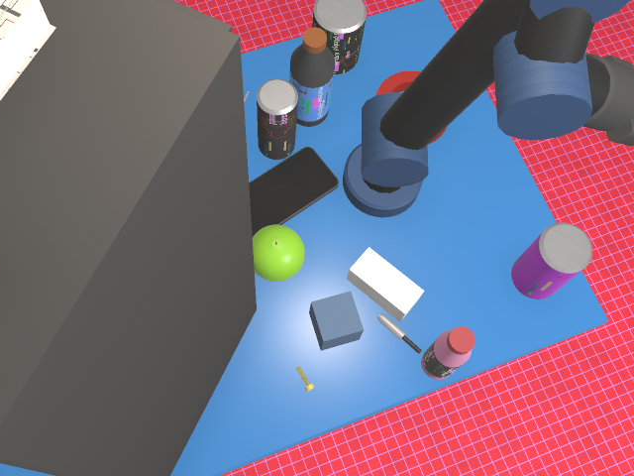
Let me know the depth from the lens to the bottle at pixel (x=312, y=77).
Somewhere near 0.978 metres.

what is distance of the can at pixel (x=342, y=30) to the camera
Its depth is about 1.027 metres.

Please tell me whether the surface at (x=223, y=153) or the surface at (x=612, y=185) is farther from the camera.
The more distant is the surface at (x=612, y=185).

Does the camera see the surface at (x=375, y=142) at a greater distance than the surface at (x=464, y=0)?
no

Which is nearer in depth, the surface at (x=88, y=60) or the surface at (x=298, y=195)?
Going with the surface at (x=88, y=60).

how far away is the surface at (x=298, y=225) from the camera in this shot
The surface at (x=298, y=225) sits about 1.039 metres away.

